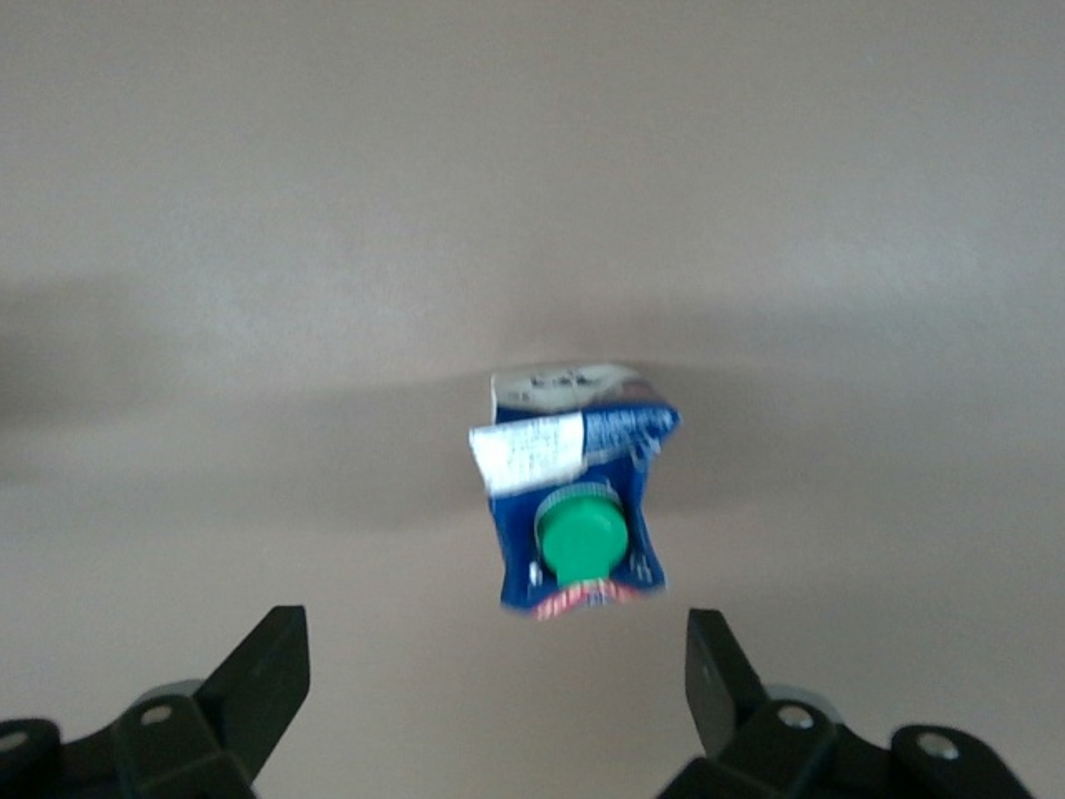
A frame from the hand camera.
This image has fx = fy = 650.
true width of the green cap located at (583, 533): 0.03 meters
